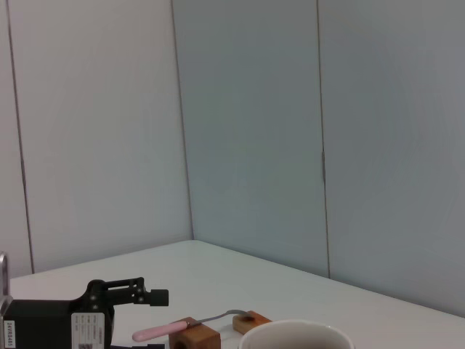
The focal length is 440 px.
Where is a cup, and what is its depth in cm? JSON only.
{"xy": [286, 334], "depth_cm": 32.7}
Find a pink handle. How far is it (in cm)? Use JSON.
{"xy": [146, 334], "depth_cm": 44.3}
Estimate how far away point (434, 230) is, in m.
0.556
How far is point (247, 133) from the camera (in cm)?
81.7
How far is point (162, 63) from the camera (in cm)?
95.1
